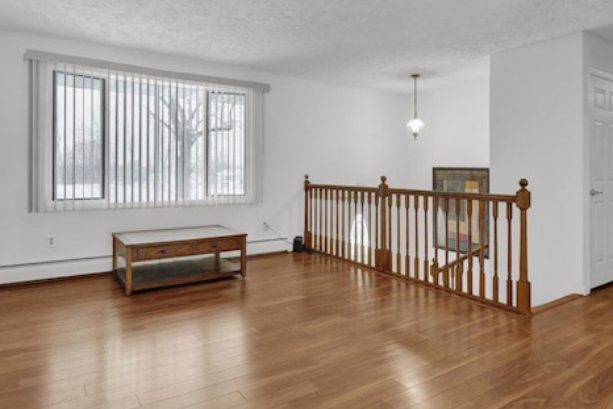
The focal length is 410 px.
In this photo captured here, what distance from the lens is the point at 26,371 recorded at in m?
2.30

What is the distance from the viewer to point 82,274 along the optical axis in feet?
14.4

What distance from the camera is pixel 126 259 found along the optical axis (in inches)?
148

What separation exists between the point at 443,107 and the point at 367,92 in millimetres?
1226

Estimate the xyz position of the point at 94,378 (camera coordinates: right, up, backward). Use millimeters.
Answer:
(-1158, -945, -2237)

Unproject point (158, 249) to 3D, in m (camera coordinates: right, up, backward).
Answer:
(-1.42, -0.43, -3.91)

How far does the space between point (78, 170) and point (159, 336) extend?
237 cm

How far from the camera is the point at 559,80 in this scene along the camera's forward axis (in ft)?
13.3

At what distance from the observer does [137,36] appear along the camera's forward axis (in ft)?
13.3

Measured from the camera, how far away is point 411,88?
656cm

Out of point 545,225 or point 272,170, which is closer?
point 545,225

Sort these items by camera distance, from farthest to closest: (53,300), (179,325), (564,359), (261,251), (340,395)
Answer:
1. (261,251)
2. (53,300)
3. (179,325)
4. (564,359)
5. (340,395)

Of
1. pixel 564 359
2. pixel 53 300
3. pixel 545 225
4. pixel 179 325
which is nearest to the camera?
pixel 564 359

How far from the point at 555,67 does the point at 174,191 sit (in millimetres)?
4301

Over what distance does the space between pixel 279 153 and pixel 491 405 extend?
14.2ft

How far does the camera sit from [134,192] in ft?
15.0

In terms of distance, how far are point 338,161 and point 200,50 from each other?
8.90 feet

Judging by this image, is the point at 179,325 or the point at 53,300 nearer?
the point at 179,325

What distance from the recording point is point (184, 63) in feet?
16.0

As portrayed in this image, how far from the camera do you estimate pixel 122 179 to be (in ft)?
14.8

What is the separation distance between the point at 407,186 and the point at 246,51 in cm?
379

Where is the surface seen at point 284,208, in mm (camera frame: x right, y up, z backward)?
(-308, -53, -5812)

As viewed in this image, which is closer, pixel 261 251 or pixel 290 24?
pixel 290 24
